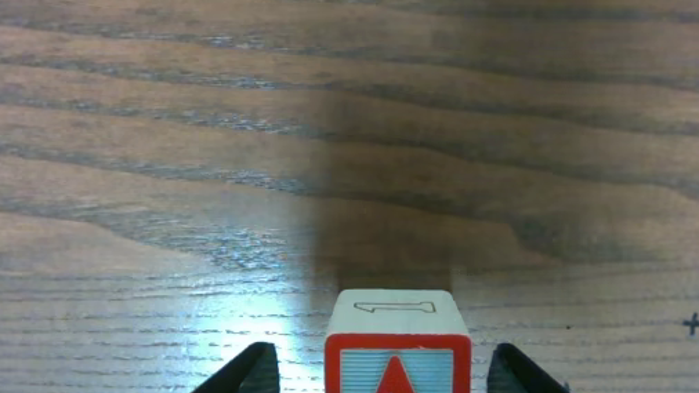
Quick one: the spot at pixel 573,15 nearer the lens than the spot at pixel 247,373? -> No
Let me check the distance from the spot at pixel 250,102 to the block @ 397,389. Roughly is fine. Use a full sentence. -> In the real scene, the spot at pixel 250,102 and the block @ 397,389 are separated by 3 inches, point to point.
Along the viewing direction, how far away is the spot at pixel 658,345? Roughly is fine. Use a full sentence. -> The spot at pixel 658,345 appears at a camera distance of 4 inches.
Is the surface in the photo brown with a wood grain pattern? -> Yes, the surface is brown with a wood grain pattern.
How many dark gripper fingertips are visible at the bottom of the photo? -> Two
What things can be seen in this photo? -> A small block, two gripper fingertips, a wooden surface
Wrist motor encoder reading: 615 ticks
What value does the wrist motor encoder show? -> The wrist motor encoder shows 615 ticks.
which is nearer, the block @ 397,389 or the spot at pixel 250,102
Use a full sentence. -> Measured from the camera, the closer of the block @ 397,389 and the spot at pixel 250,102 is the block @ 397,389.
